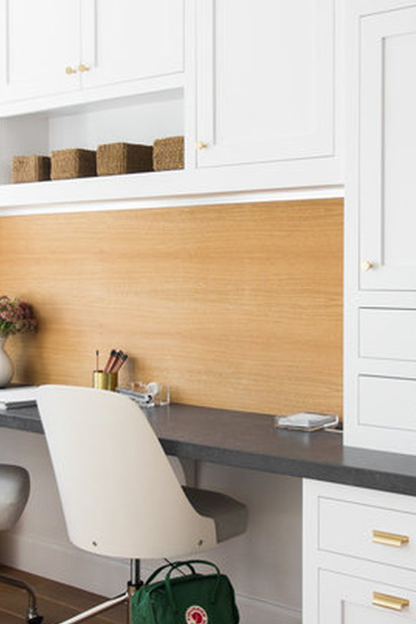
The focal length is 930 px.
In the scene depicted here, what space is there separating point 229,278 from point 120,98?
710 mm

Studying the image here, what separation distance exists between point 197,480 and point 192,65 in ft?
4.74

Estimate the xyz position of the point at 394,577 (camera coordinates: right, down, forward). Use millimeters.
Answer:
(443, 630, 2236)

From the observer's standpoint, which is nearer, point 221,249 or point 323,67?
point 323,67

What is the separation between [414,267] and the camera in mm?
2352

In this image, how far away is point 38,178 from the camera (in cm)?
336

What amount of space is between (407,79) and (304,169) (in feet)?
1.33

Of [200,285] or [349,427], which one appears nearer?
[349,427]

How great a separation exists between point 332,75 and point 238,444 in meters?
1.05

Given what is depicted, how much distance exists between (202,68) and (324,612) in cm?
160

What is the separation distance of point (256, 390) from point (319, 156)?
0.88 metres

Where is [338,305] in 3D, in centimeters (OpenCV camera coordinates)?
(41, -2, 291)

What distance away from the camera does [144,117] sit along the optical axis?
3337mm

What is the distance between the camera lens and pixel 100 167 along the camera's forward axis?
3.16m

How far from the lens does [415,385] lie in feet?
7.78

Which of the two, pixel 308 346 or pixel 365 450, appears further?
pixel 308 346

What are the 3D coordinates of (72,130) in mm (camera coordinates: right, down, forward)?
(-523, -702, 3565)

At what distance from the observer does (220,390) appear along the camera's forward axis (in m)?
3.19

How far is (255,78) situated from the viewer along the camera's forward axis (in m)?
2.72

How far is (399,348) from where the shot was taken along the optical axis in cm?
239

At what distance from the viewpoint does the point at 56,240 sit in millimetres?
3700
